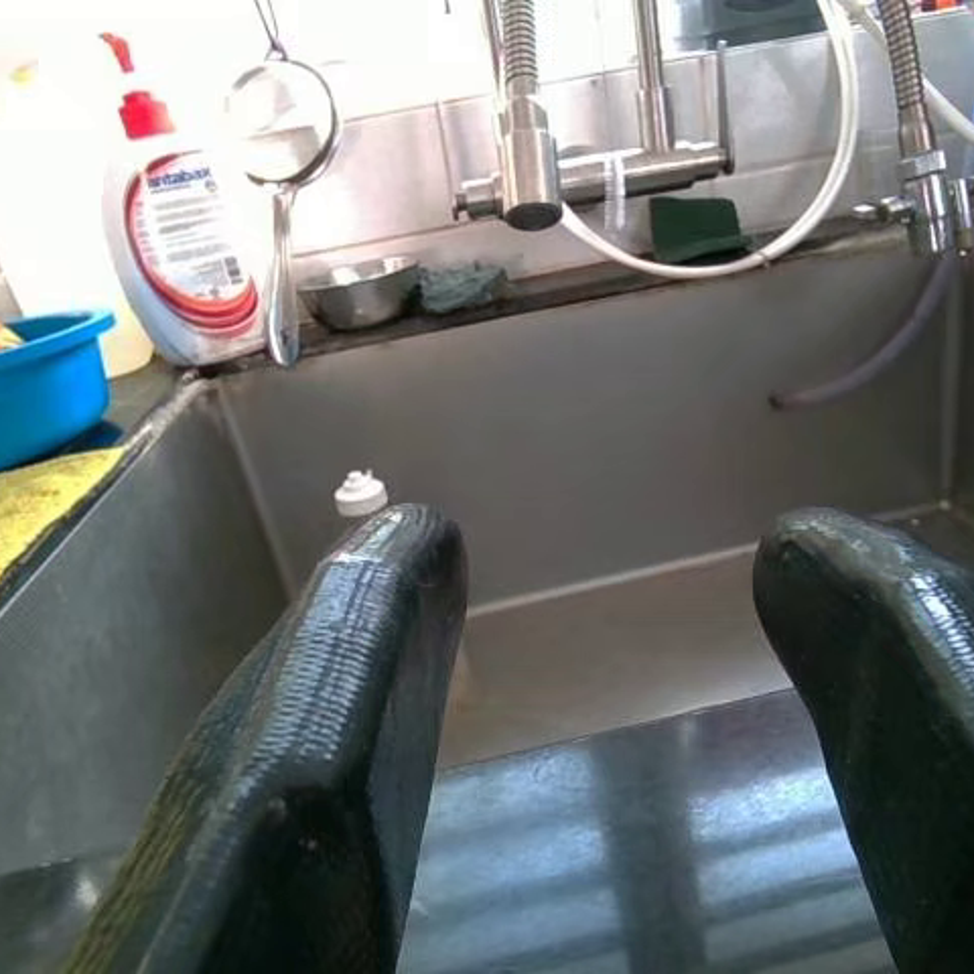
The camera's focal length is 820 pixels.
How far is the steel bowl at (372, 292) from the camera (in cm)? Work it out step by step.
True span ≈ 7.2 cm
Endpoints: (306, 306), (417, 284)
Span in pixels = √((417 − 306)² + (306 − 284)²) = 113 px
Depth = focal length × true span ÷ span in pixels = 820 × 7.2 ÷ 113 = 52.2 cm
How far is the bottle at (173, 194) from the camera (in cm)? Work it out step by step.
True span ≈ 6.8 cm
Endpoints: (104, 214), (221, 181)
Span in pixels = √((221 − 104)² + (214 − 181)²) = 122 px
Depth = focal length × true span ÷ span in pixels = 820 × 6.8 ÷ 122 = 45.7 cm
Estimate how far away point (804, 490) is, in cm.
61.4
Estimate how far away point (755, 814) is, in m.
0.12
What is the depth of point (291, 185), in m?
0.51
